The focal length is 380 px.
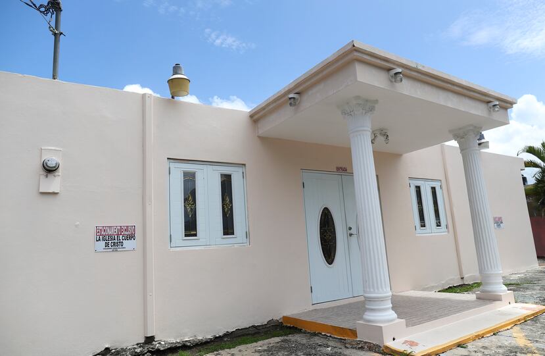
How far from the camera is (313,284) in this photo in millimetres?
6707

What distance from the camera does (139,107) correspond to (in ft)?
18.2

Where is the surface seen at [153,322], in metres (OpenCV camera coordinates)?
(-1.57, 1.91, 5.04)

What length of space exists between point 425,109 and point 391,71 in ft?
4.23

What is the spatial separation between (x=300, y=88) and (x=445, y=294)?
493 cm

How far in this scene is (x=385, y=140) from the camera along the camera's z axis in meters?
6.86

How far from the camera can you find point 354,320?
5.49 meters

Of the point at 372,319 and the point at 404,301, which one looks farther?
the point at 404,301

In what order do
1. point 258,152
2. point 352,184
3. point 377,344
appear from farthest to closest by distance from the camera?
point 352,184, point 258,152, point 377,344

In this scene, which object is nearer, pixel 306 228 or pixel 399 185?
pixel 306 228

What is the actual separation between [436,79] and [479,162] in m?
2.32

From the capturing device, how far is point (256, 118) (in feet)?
21.7

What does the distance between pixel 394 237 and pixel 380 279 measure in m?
3.52

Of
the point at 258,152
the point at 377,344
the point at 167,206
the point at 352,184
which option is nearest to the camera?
the point at 377,344

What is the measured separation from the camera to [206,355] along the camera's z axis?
4902 mm

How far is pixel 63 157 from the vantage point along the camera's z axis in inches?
193

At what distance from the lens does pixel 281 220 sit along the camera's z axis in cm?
659

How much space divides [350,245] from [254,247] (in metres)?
2.23

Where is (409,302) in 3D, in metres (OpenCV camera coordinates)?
(2.38, 2.16, 6.64)

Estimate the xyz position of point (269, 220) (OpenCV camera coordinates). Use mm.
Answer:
(-55, 710, 6438)

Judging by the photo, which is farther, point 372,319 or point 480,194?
point 480,194

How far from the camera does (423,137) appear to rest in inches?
294

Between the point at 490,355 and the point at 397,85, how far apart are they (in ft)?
11.2
